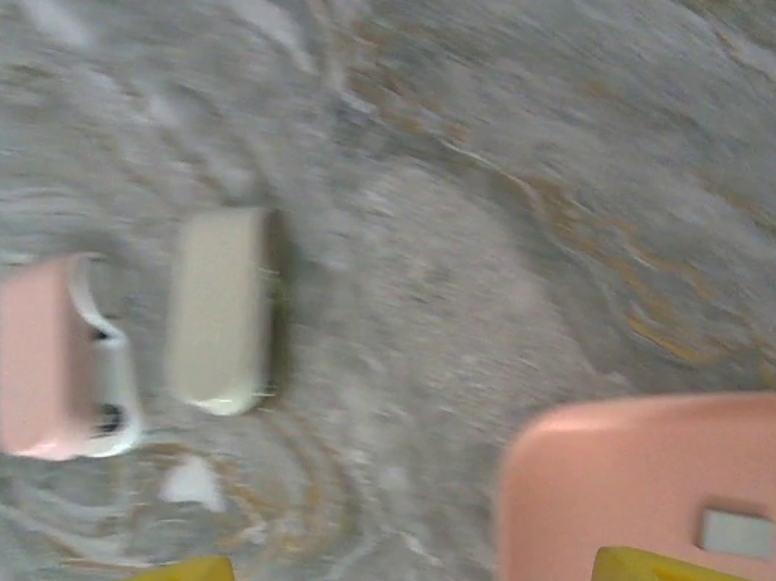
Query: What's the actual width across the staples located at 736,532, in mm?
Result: about 12mm
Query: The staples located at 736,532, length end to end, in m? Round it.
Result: about 0.02m
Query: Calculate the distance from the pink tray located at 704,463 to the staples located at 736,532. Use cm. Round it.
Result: about 2cm
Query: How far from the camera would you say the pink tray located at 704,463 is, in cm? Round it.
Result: about 18cm
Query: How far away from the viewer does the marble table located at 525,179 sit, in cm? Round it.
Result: about 19cm
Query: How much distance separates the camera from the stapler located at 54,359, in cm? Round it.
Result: about 17cm
